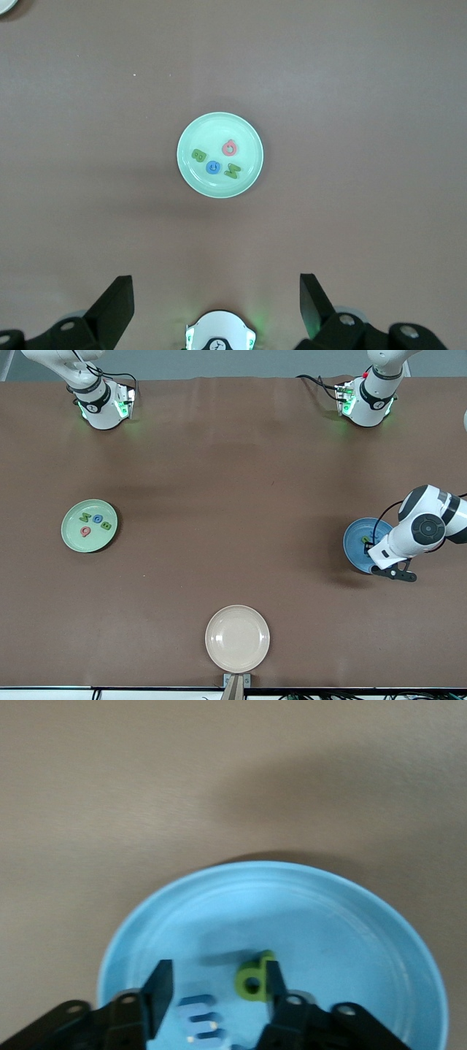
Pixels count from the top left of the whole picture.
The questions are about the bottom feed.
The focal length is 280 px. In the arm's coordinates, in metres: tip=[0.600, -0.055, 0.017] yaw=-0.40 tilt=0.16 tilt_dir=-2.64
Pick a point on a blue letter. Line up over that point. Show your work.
Blue letter: pixel (198, 1020)
Going straight down, the gripper lands at: (222, 968)
Error right in the picture ≈ -0.016 m
Error up in the picture ≈ -0.036 m
Picture right, in the arm's axes = (cos(yaw), sin(yaw)) = (cos(-0.40), sin(-0.40)) = (0.921, -0.389)
Picture up, in the arm's axes = (-sin(yaw), cos(yaw)) = (0.389, 0.921)
Move = error right × picture right + error up × picture up = -0.016 × (0.921, -0.389) + (-0.036) × (0.389, 0.921) = (-0.029, -0.027) m
New position = tip + move = (0.600, -0.055) + (-0.029, -0.027) = (0.571, -0.082) m
Distance to move = √((-0.029)² + (-0.027)²) = 0.040 m
Already lined up (within 0.02 m)? 0.040 ≥ 0.02, so no
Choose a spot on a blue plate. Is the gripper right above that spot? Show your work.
Blue plate: pixel (314, 919)
Going straight down, the gripper lands at: (222, 968)
Error right in the picture ≈ 0.056 m
Error up in the picture ≈ 0.035 m
Picture right, in the arm's axes = (cos(yaw), sin(yaw)) = (cos(-0.40), sin(-0.40)) = (0.921, -0.389)
Picture up, in the arm's axes = (-sin(yaw), cos(yaw)) = (0.389, 0.921)
Move = error right × picture right + error up × picture up = 0.056 × (0.921, -0.389) + 0.035 × (0.389, 0.921) = (0.065, 0.010) m
New position = tip + move = (0.600, -0.055) + (0.065, 0.010) = (0.665, -0.045) m
Distance to move = √(0.065² + 0.010²) = 0.066 m
Lined up (within 0.02 m)? 0.066 ≥ 0.02, so no
